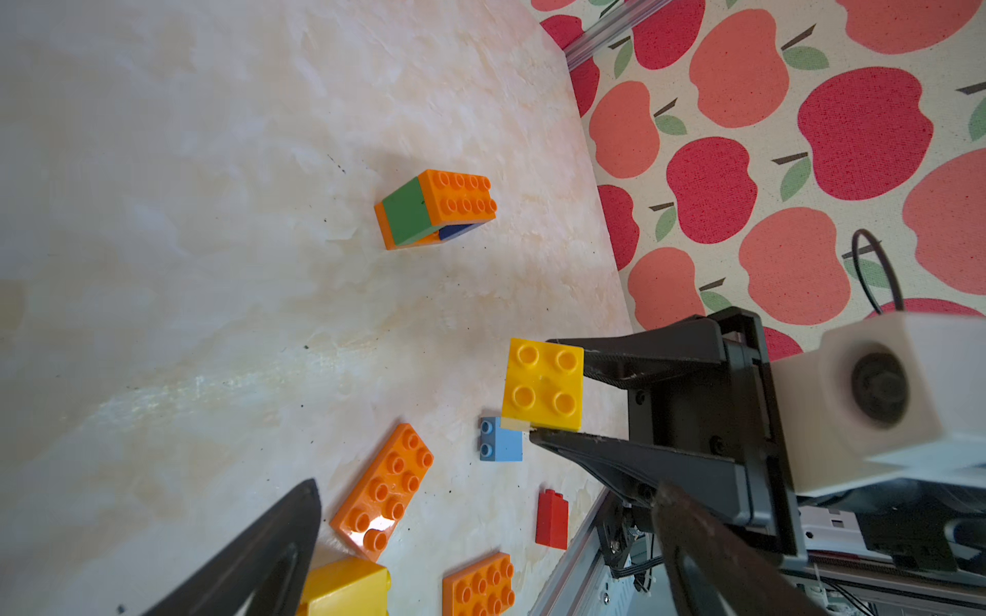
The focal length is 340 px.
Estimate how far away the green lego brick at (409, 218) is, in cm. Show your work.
Actual size ≈ 3.6 cm
Edge pixels: (396, 190), (419, 239)
Apparent size = √((419 − 396)² + (239 − 190)²) = 54 px
Distance = focal length × actual size ÷ apparent size = 340 × 3.6 ÷ 54 = 22.7 cm
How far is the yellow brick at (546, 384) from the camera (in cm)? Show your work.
Actual size ≈ 2.9 cm
Edge pixels: (505, 380), (582, 389)
Apparent size = √((582 − 505)² + (389 − 380)²) = 78 px
Distance = focal length × actual size ÷ apparent size = 340 × 2.9 ÷ 78 = 12.6 cm
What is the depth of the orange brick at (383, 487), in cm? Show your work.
Actual size ≈ 3.1 cm
Edge pixels: (364, 474), (407, 504)
Apparent size = √((407 − 364)² + (504 − 474)²) = 52 px
Distance = focal length × actual size ÷ apparent size = 340 × 3.1 ÷ 52 = 20.3 cm
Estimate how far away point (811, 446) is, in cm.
13.1
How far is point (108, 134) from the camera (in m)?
0.15
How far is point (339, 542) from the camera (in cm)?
18.3
